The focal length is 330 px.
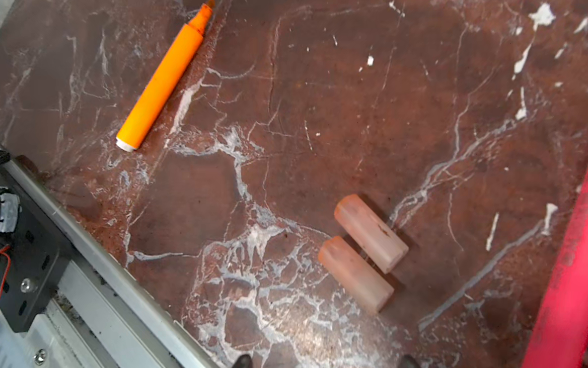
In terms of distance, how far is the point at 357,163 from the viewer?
0.176 meters

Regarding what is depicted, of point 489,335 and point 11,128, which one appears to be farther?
point 11,128

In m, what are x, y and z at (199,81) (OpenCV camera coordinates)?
(-0.068, -0.071, 0.253)

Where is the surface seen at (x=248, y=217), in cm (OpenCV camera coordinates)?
(-2.6, 1.9, 20.2)

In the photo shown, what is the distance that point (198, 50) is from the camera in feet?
0.856

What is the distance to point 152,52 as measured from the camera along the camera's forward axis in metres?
0.290

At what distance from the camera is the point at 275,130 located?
0.682 feet

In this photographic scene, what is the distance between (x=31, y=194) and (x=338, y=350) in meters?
0.311

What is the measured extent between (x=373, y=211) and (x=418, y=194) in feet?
0.076

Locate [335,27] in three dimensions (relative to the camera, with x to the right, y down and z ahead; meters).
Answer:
(0.026, -0.090, 0.204)

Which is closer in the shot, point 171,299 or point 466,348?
point 466,348

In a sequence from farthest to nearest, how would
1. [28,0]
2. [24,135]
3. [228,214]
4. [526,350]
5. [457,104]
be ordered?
[28,0] > [24,135] > [228,214] > [457,104] > [526,350]

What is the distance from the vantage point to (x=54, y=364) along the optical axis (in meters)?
0.250

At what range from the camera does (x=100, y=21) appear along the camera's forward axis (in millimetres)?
344

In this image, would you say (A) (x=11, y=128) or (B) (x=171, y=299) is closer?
(B) (x=171, y=299)

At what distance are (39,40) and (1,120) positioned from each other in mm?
93

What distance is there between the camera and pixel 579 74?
0.135 metres

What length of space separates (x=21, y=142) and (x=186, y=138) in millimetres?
229

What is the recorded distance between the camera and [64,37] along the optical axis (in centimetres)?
37.3

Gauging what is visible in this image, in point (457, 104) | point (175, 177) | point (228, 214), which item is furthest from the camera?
point (175, 177)

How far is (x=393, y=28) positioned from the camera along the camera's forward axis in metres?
0.184

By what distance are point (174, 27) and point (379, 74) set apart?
18.9cm

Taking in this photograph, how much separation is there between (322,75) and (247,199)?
0.084 m
